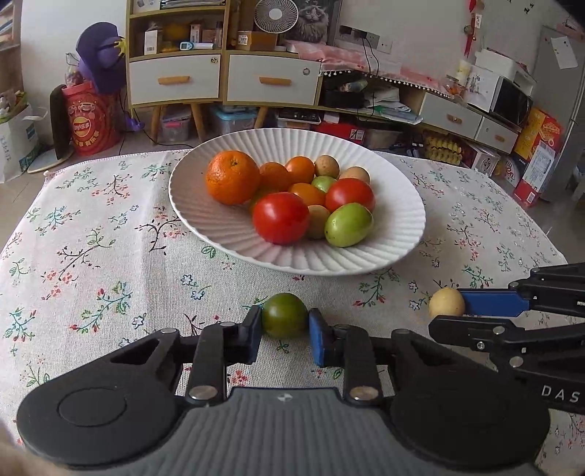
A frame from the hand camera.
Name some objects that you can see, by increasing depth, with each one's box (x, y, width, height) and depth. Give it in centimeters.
- red tomato: [252, 192, 57, 53]; 16.1 cm
- orange fruit: [205, 150, 55, 55]; 18.2 cm
- red tomato: [325, 178, 50, 35]; 19.6 cm
- white plate: [169, 128, 257, 148]; 20.5 cm
- orange fruit: [288, 183, 38, 24]; 20.9 cm
- orange fruit: [259, 162, 35, 30]; 21.4 cm
- orange fruit: [285, 156, 30, 28]; 23.6 cm
- red plastic bucket: [62, 81, 58, 75]; 81.3 cm
- wooden cabinet: [224, 54, 96, 51]; 87.7 cm

